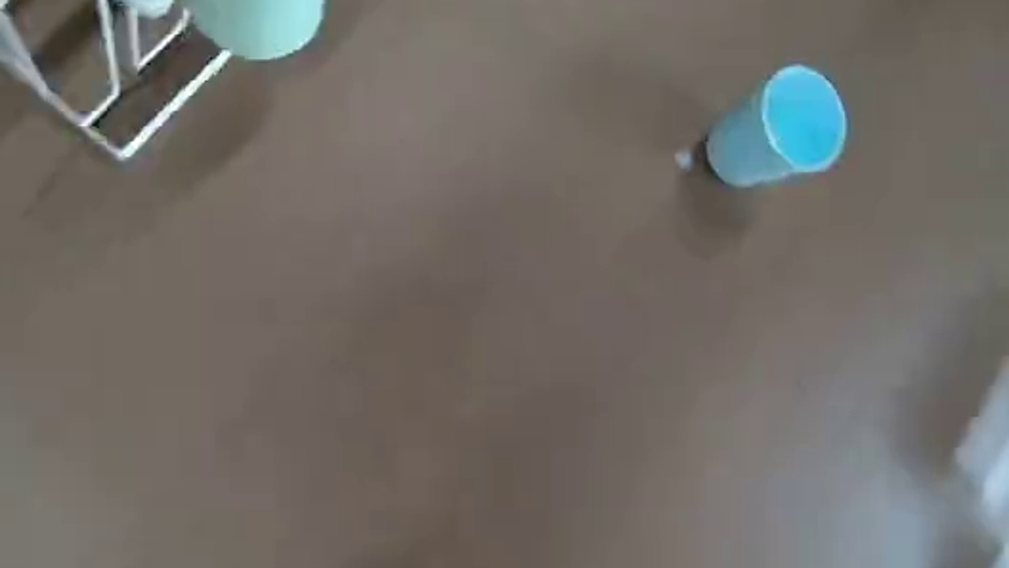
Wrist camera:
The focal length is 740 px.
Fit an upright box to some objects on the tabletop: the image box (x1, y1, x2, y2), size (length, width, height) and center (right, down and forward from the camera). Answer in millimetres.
- light blue cup: [707, 65, 847, 187], [80, 78, 79], [207, -117, 597] mm

